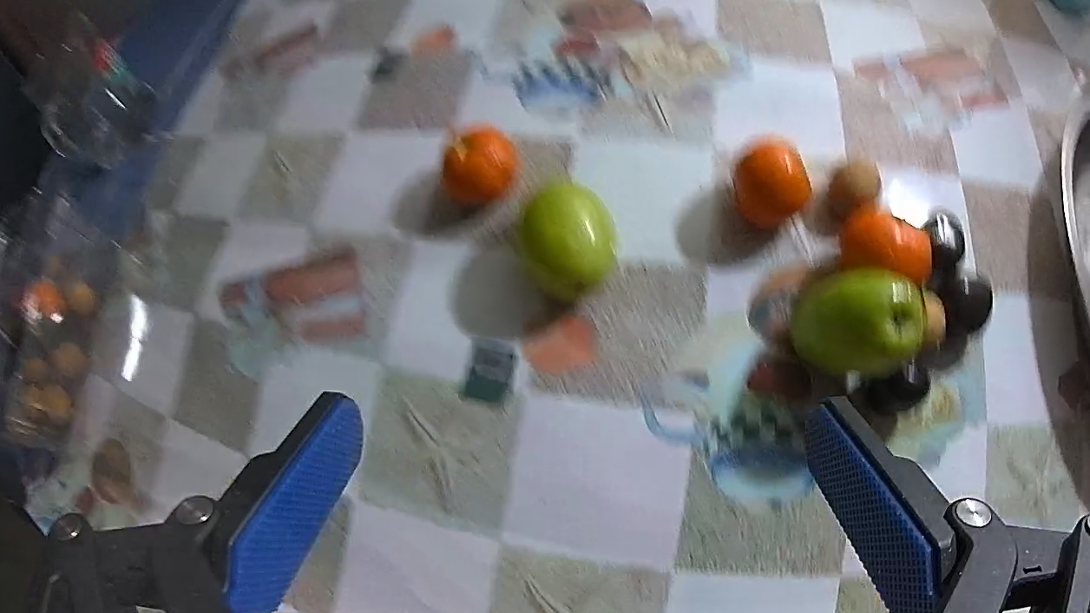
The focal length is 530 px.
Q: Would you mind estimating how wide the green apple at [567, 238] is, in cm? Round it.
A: 4 centimeters
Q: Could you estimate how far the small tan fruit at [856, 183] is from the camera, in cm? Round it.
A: 21 centimeters
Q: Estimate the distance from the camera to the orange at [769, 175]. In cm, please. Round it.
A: 20 centimeters
